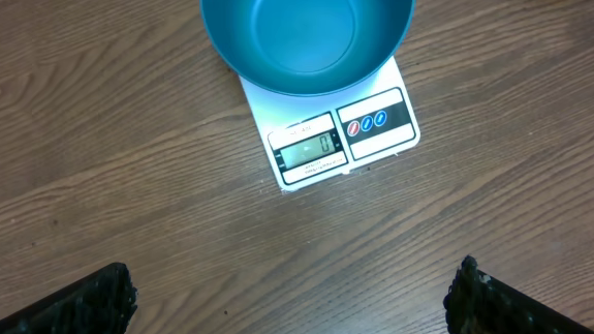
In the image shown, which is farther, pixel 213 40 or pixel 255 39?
pixel 255 39

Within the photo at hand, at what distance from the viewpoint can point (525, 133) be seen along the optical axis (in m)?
0.351

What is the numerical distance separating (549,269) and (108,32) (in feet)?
1.751

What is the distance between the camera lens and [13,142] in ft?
1.186

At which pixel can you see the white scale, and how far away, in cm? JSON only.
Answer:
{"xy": [343, 139], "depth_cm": 33.7}

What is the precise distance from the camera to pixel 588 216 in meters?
0.347

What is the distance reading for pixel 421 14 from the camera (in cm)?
35.7

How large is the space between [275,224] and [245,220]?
0.032 meters

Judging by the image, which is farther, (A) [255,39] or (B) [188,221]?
(B) [188,221]

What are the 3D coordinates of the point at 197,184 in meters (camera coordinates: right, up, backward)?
(-0.105, -0.019, -0.356)

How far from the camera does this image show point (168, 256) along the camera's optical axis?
1.161ft

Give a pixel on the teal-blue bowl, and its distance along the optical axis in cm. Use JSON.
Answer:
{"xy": [307, 24], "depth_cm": 32.8}

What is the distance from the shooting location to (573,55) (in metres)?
0.353

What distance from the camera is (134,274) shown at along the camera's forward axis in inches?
13.93

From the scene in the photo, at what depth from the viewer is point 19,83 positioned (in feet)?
1.195

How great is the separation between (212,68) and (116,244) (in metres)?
0.213

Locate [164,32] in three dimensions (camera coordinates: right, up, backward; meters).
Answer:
(-0.144, 0.146, -0.363)

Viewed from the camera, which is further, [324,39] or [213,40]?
[324,39]

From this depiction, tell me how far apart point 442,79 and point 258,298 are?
0.990 feet
